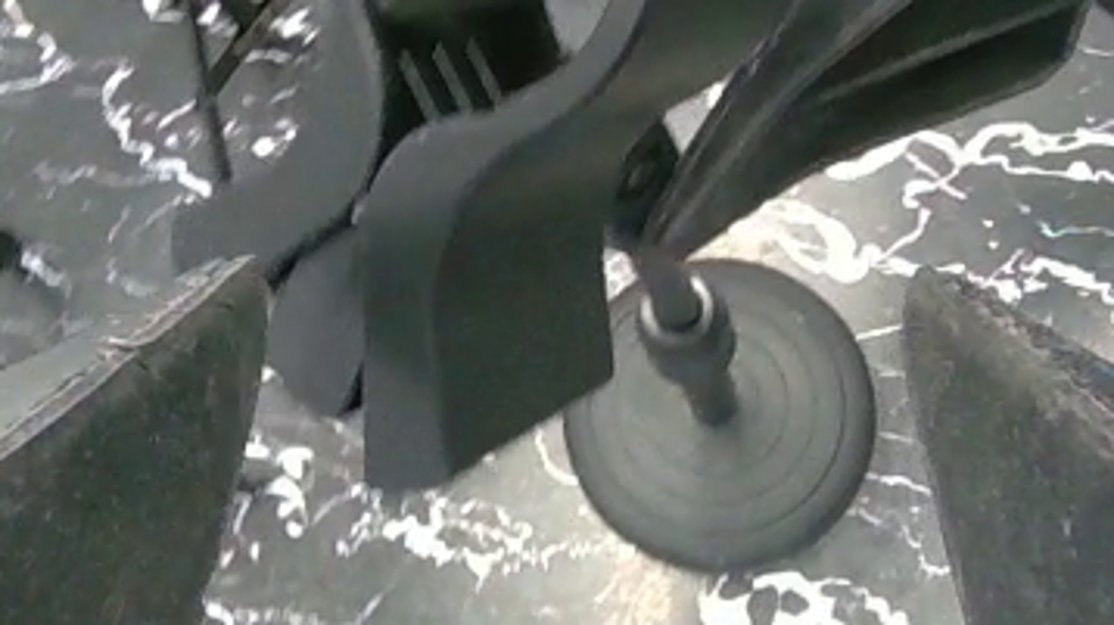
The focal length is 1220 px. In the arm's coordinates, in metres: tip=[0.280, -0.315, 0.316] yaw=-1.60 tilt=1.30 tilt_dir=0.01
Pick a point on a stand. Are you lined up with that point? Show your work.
Stand: at (726, 446)
Spot straight below the gripper: (597, 324)
Offset right in the image ~ 0.002 m
Offset up in the image ~ 0.036 m (measured parallel to the ground, though from here the point appears below the landing spot)
Image right, in the arm's axes = (cos(yaw), sin(yaw)) = (cos(-1.60), sin(-1.60)) = (-0.029, -1.000)
Image up, in the arm's axes = (-sin(yaw), cos(yaw)) = (1.000, -0.029)
Move = offset right * image right + offset up * image up = 0.002 * (-0.029, -1.000) + 0.036 * (1.000, -0.029) = (0.036, -0.003) m
New position = tip + move = (0.280, -0.315) + (0.036, -0.003) = (0.316, -0.318) m
Length of the move = sqrt(0.036**2 + (-0.003)**2) = 0.036 m
Lined up (within 0.02 m)? 0.036 >= 0.02, so no
